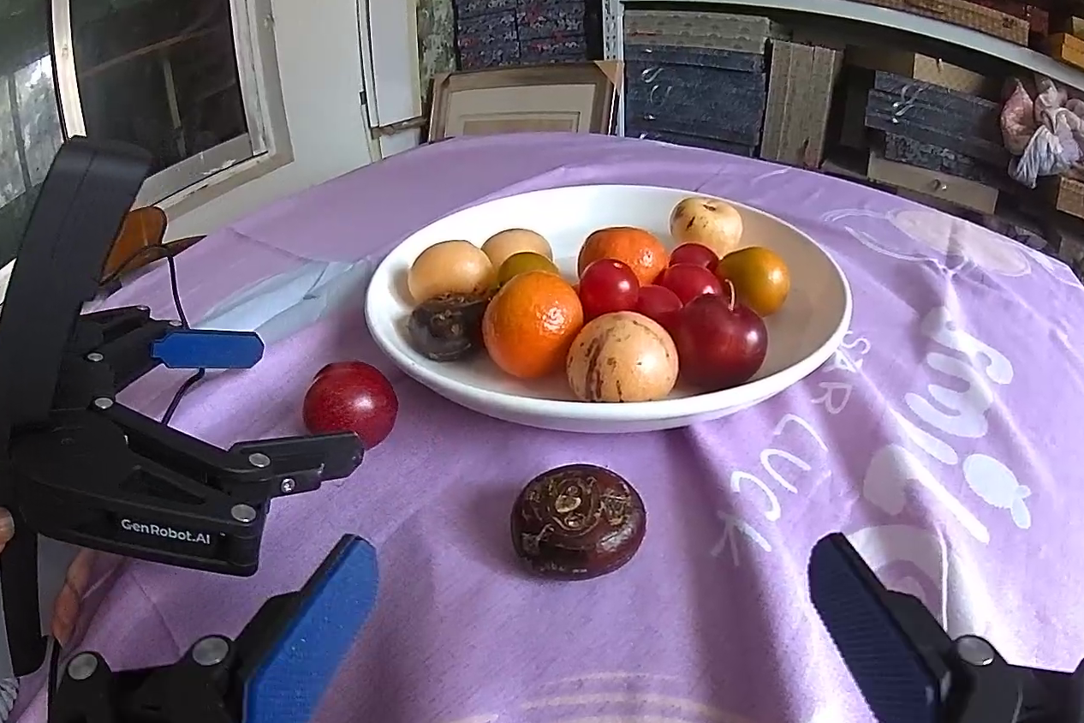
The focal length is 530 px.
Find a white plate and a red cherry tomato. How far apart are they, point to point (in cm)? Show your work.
White plate: at (801, 352), depth ≈ 21.1 cm
Red cherry tomato: at (610, 286), depth ≈ 22.0 cm
Gap in the image plane ≈ 8.5 cm
Depth gap = 22.0 - 21.1 = 0.9 cm
Distance = sqrt(gap in the image plane^2 + depth gap^2) = sqrt(8.5^2 + 0.9^2) = 8.5 cm
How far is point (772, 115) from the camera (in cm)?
116.4
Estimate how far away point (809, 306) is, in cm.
25.7
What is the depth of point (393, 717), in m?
0.12
